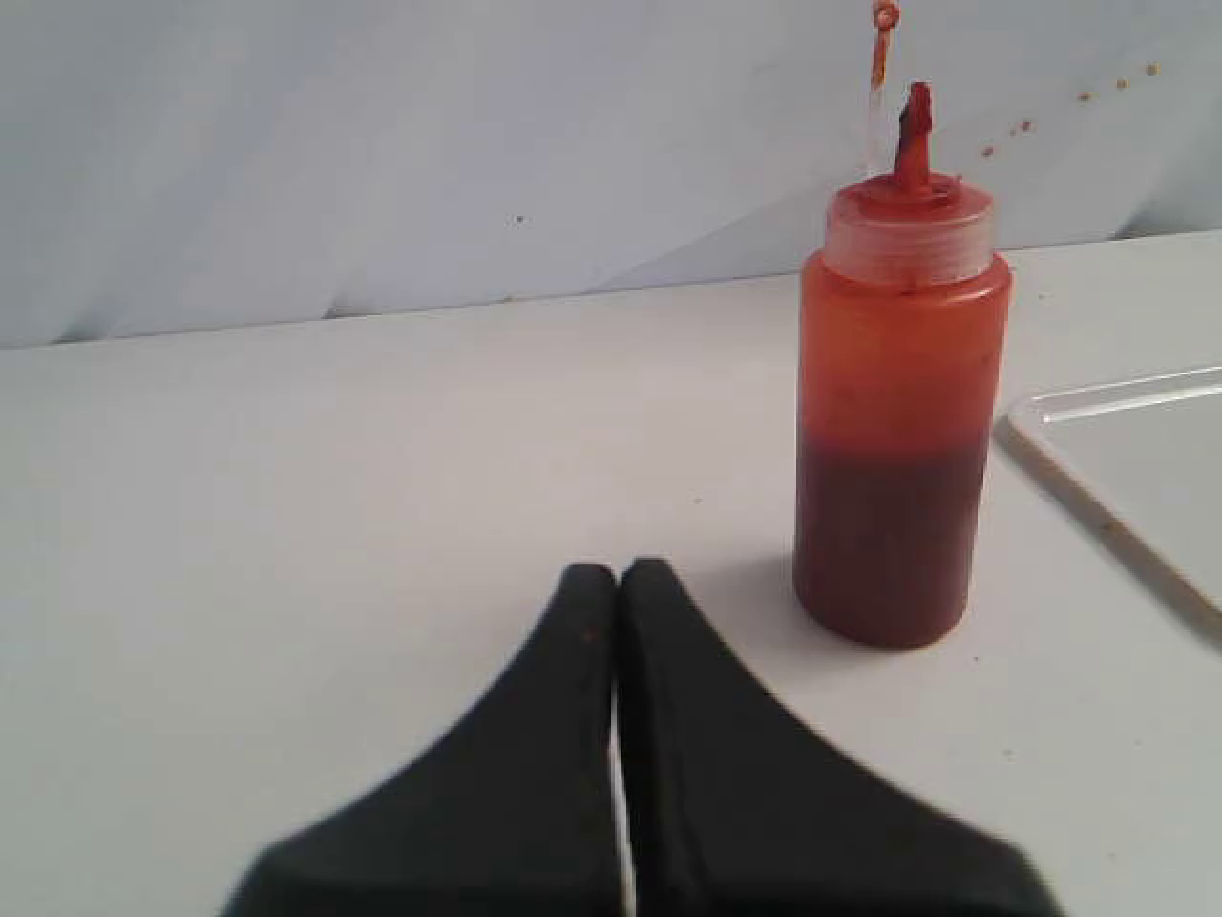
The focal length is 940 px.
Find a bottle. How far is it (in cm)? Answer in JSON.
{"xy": [900, 383], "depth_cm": 31.4}
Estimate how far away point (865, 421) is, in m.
0.33
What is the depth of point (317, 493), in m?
0.49
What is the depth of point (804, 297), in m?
0.33
